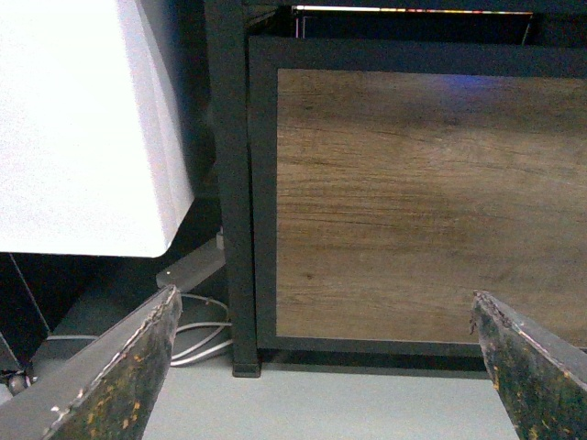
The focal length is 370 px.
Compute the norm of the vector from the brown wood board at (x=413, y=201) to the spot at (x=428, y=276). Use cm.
~12.8 centimeters
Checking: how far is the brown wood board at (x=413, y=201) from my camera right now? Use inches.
~17.1 inches
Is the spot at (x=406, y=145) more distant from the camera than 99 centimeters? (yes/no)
no
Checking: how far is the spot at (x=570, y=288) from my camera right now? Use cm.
~50.2 centimeters
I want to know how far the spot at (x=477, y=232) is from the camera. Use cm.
~45.8 centimeters
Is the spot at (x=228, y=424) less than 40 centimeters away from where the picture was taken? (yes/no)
no
